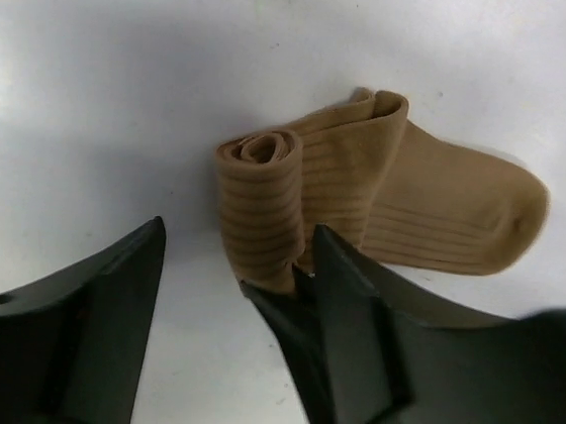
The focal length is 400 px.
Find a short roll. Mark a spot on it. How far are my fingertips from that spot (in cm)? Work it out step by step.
Where the fingertips would meet: at (238, 231), depth ≈ 14.9 cm
Short roll: at (261, 202), depth ≈ 14.9 cm
Forward = object depth − fingertip depth = 14.9 − 14.9 = 0.0 cm
Right of the fingertips ≈ 0.9 cm
Down from the fingertips ≈ -1.1 cm
Total distance = √(forward² + right² + down²) = √(0.0² + 0.9² + (-1.1)²) = 1.4 cm
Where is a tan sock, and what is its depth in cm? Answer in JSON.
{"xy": [458, 213], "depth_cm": 23.3}
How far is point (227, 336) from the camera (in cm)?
21.2
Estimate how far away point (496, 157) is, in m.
0.23
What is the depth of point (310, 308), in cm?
16.0
